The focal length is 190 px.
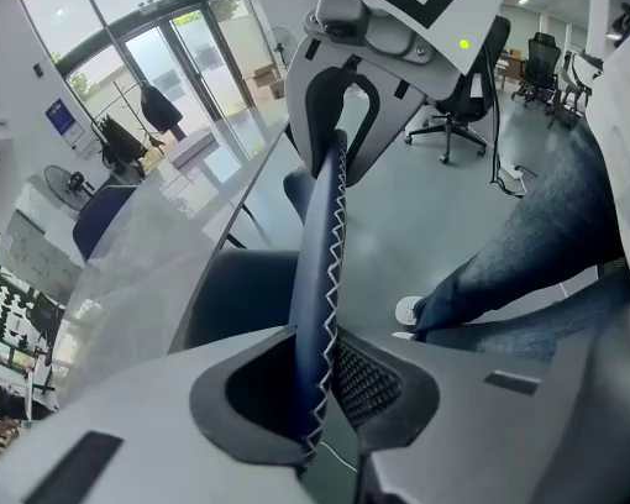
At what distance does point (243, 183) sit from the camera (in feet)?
0.985

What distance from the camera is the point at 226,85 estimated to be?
8.499ft

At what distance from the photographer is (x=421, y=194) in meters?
1.102

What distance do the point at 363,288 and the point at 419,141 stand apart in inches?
56.11

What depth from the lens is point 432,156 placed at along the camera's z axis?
1.248 m

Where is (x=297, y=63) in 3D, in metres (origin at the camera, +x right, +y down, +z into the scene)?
(-0.011, -0.132, 0.093)

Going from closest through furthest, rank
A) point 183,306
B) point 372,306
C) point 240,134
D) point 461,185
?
point 183,306, point 240,134, point 372,306, point 461,185

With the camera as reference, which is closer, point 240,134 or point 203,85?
point 240,134

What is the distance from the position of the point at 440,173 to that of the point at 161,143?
3505 millimetres

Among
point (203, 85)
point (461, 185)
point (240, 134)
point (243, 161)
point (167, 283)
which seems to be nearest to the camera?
point (167, 283)

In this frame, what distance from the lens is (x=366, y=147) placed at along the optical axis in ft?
0.419

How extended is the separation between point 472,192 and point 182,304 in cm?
152.7

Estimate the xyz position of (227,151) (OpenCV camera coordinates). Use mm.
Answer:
(-227, -260, 414)

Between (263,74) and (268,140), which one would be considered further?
(263,74)

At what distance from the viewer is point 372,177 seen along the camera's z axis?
4.238 feet

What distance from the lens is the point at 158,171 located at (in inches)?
21.96

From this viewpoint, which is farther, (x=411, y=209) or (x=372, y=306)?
(x=411, y=209)

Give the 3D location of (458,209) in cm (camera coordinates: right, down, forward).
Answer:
(88.9, -24.3, 97.4)

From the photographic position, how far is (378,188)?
1.222m

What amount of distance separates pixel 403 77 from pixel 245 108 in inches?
177.00

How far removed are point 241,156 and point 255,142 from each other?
0.193ft

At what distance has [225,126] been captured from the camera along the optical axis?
57.6 centimetres

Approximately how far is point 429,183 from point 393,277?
0.748 meters
